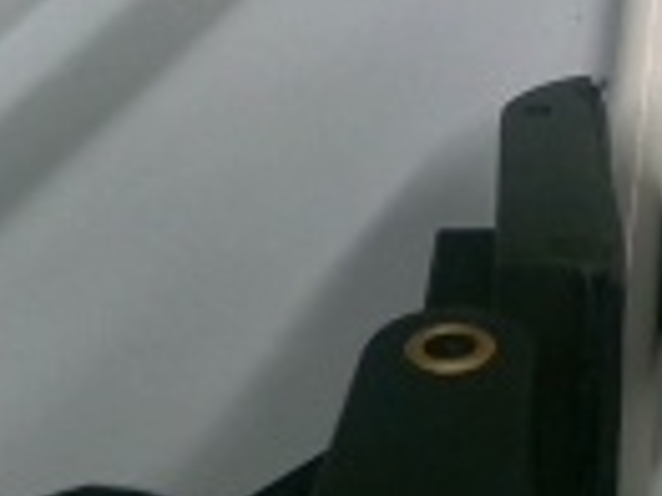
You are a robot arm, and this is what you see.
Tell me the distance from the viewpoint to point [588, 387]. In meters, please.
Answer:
0.075 meters
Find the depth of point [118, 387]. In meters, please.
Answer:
0.110 meters
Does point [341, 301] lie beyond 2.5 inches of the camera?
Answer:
yes
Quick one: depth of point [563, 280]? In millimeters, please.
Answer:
72 millimeters
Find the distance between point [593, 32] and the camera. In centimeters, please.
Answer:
12.2 centimeters
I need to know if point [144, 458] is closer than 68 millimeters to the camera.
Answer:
no
